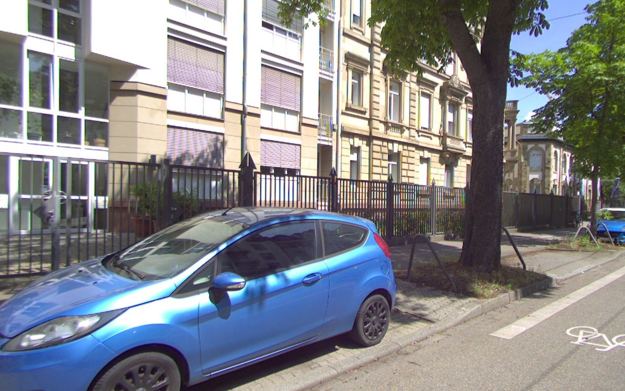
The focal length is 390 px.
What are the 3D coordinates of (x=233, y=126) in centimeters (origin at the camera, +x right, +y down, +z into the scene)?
(-301, -256, 1534)

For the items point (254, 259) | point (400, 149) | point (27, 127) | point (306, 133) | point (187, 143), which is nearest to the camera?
point (254, 259)

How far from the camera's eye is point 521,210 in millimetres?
19355

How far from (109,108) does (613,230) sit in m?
18.9

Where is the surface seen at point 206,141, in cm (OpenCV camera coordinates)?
(-388, -189, 1465)

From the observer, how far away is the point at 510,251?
11237 millimetres

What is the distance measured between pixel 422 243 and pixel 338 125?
26.9ft

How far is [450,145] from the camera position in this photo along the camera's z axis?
24953mm

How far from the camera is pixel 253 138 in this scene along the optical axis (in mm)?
15876

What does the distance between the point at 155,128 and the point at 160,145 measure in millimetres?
545

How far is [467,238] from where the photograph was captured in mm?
7714

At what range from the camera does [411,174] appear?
22.7 m

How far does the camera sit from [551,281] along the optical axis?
757 cm

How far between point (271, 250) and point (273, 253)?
0.55 feet

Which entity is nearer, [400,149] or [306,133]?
[306,133]

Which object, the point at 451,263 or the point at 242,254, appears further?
the point at 451,263

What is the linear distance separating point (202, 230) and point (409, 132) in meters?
20.7

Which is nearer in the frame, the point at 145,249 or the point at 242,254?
the point at 145,249

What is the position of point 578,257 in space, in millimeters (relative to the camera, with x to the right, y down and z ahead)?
(7661, 1718, 10957)

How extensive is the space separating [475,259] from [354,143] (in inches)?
509

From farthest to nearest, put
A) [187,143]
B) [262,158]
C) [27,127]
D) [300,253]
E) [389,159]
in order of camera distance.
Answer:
[389,159]
[262,158]
[187,143]
[27,127]
[300,253]

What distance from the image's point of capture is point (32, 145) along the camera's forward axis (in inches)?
464

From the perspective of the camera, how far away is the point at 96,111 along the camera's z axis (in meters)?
15.7
